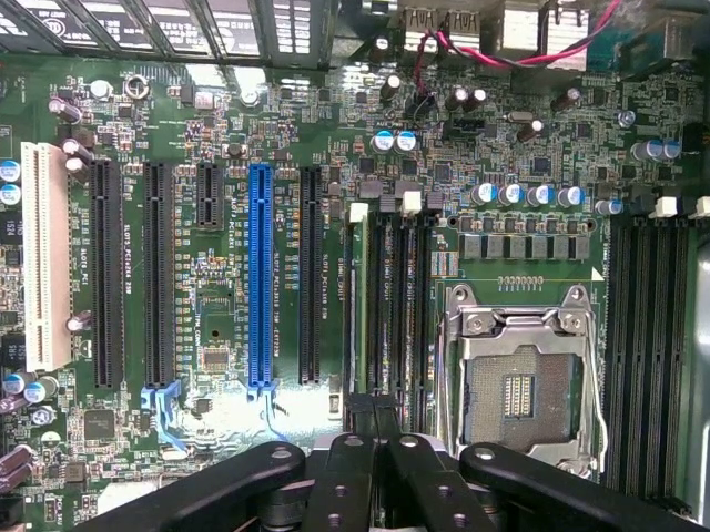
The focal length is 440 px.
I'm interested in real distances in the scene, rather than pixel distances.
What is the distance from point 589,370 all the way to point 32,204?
245 mm

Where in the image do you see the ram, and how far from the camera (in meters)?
(357, 300), 0.190 meters

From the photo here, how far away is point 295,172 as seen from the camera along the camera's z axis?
185 millimetres

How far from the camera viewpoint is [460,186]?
194 mm

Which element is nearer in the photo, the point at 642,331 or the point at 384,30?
the point at 384,30

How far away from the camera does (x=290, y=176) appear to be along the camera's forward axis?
0.606 feet

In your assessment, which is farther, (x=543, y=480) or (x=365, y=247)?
(x=365, y=247)

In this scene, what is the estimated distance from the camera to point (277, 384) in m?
0.188

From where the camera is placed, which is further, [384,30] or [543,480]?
[384,30]

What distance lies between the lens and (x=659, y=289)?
20.5cm

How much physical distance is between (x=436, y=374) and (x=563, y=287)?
7.2 centimetres

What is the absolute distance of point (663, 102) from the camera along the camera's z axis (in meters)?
0.205

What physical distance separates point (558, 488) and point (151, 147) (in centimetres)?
18.1

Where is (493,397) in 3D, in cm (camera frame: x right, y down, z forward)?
(6.3, 5.8, 19.8)

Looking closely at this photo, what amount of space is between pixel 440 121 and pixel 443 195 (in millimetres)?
40

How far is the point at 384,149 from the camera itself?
0.598 ft

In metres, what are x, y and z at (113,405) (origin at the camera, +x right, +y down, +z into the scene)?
(-0.101, 0.056, 0.181)

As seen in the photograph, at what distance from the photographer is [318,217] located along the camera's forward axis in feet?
0.595
